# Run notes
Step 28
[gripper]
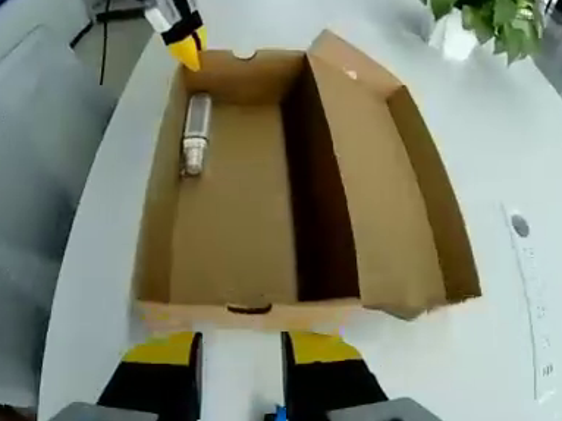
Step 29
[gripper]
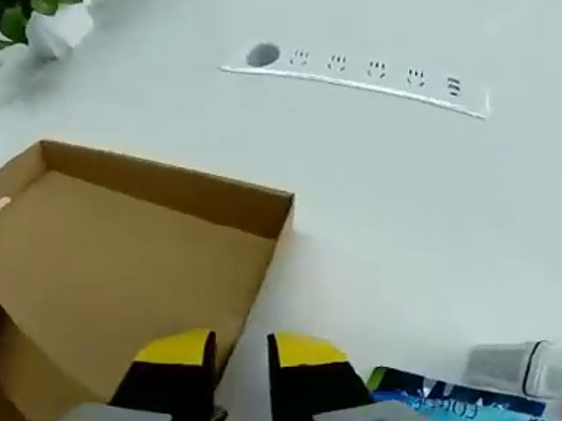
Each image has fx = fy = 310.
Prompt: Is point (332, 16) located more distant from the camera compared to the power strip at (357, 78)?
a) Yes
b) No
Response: a

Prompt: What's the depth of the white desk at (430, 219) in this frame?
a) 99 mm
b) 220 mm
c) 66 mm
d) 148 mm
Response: b

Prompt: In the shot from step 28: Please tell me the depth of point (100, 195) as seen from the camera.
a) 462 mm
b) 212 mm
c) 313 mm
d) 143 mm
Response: c

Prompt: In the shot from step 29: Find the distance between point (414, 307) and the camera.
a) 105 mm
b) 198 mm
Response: b

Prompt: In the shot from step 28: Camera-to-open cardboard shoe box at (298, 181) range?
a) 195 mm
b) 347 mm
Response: b

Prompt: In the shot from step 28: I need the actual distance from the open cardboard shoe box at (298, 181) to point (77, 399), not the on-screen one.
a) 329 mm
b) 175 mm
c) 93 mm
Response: a

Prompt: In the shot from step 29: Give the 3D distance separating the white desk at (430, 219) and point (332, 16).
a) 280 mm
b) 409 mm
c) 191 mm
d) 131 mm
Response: a

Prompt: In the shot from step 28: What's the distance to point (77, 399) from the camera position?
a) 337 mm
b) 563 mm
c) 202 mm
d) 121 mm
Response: c

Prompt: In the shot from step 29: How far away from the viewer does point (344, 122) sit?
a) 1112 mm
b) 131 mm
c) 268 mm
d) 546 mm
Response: c

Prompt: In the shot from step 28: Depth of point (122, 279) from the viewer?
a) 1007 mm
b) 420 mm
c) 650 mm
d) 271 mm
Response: d

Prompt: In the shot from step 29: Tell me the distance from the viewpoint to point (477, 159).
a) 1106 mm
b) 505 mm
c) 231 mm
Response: c

